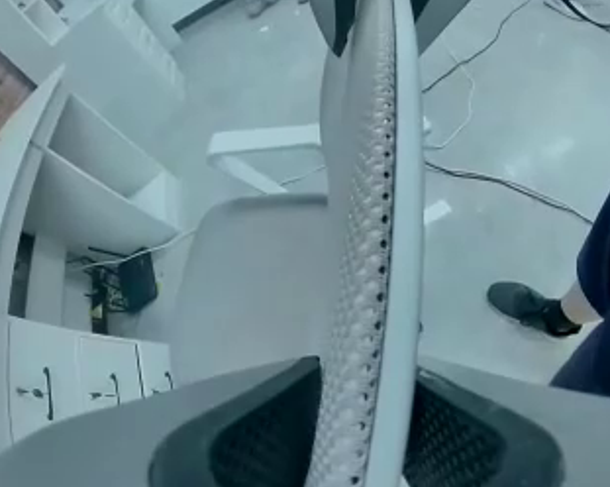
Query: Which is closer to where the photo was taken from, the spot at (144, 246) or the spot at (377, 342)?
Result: spot at (377, 342)
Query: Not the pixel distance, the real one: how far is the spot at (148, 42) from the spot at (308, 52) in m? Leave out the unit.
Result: 0.96
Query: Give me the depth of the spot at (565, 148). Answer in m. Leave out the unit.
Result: 0.77
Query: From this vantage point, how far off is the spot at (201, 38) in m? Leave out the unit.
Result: 1.93
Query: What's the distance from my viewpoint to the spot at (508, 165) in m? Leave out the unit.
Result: 0.84
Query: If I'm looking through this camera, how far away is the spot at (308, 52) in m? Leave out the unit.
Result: 1.42
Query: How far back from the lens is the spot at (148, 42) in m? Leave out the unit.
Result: 1.42
